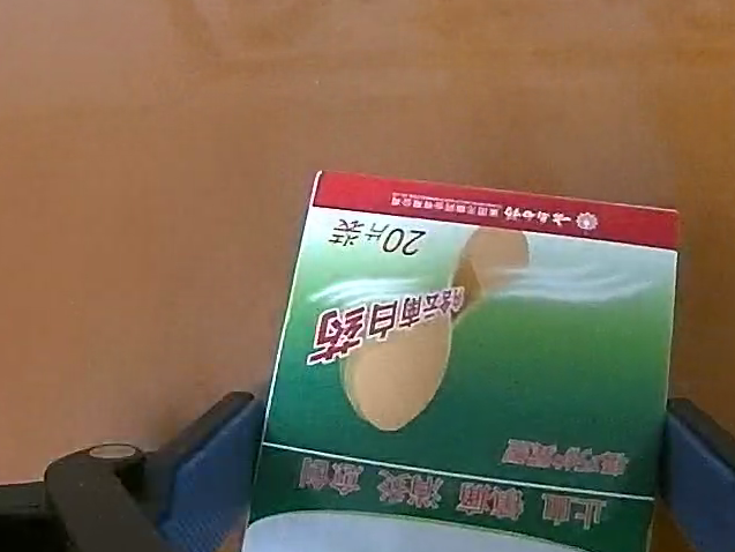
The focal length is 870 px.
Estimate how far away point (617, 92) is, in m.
0.195
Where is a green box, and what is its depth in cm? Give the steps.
Pixel: (480, 404)
Endpoints: (263, 418), (659, 462)
Span in pixels = √((659 - 263)² + (462 - 418)²) = 398 px
Real span ≈ 5.9 cm
Distance from the camera = focal length × real span / span in pixels = 870 × 5.9 / 398 = 12.9 cm
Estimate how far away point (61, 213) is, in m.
0.193
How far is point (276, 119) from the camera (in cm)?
19.8
